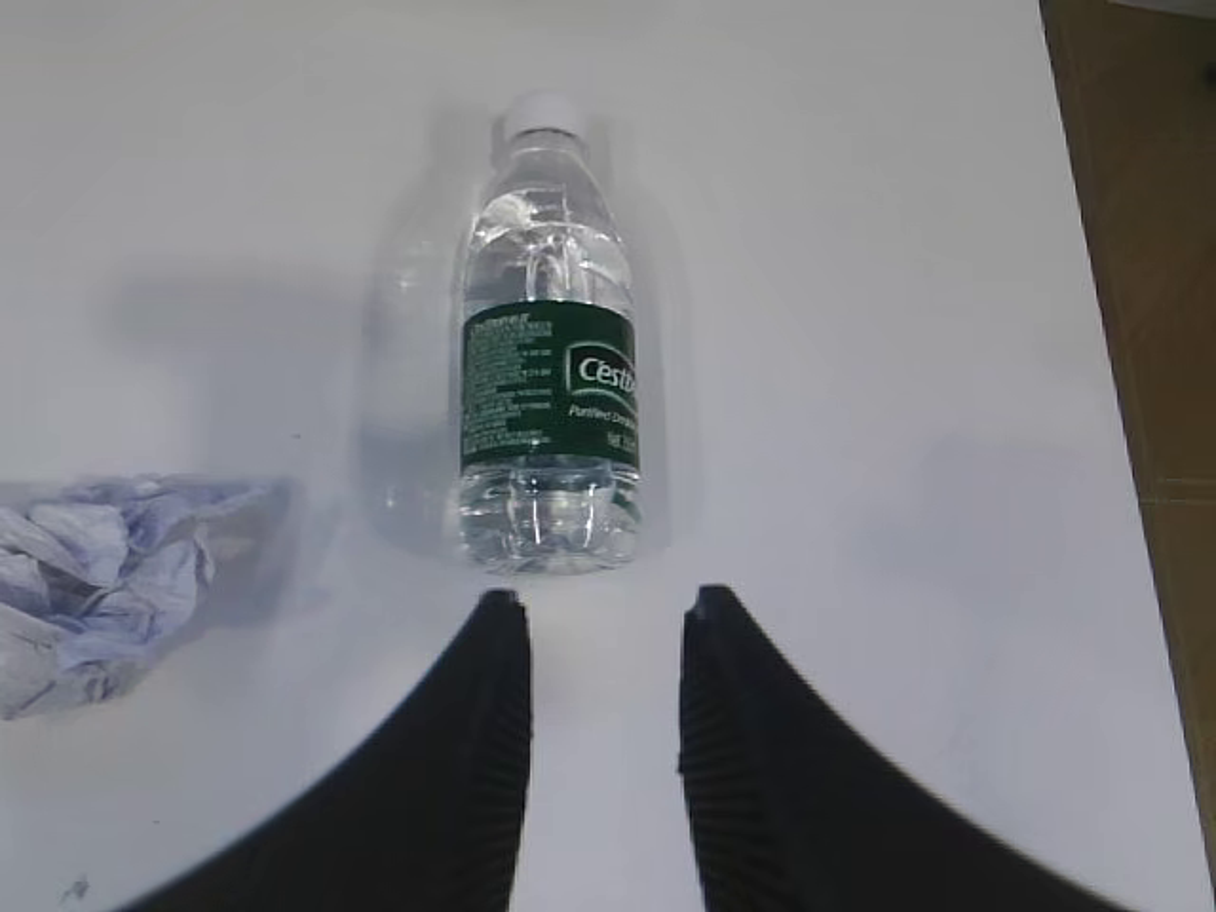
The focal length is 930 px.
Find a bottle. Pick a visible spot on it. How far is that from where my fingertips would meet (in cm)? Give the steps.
Where the fingertips would meet: at (603, 615), depth ≈ 12.1 cm
Bottle: at (551, 475), depth ≈ 28.9 cm
Ahead = object depth - fingertip depth = 28.9 - 12.1 = 16.8 cm
Right of the fingertips ≈ -1.8 cm
Down from the fingertips ≈ -0.8 cm
Total distance = sqrt(ahead^2 + right^2 + down^2) = sqrt(16.8^2 + (-1.8)^2 + (-0.8)^2) = 16.9 cm
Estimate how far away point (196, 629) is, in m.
0.307
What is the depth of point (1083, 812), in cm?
34.4
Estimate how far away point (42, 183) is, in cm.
34.4
